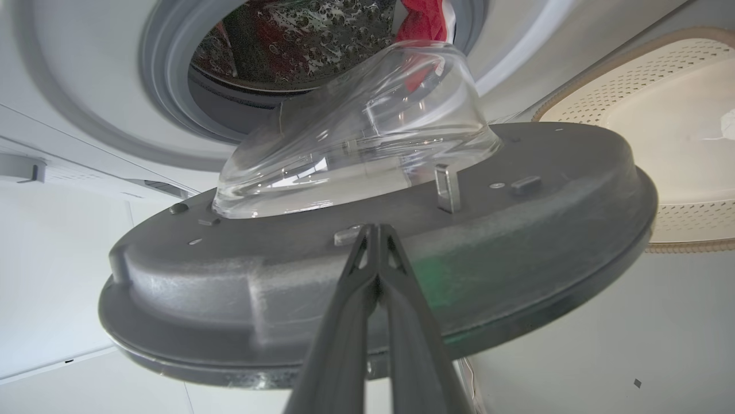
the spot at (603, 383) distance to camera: 50.7 centimeters.
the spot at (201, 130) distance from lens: 29.5 centimeters.
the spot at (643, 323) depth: 42.3 centimeters.
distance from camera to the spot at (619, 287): 45.7 centimeters.
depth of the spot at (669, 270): 38.0 centimeters.
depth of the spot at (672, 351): 38.4 centimeters.
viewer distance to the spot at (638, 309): 42.9 centimeters.
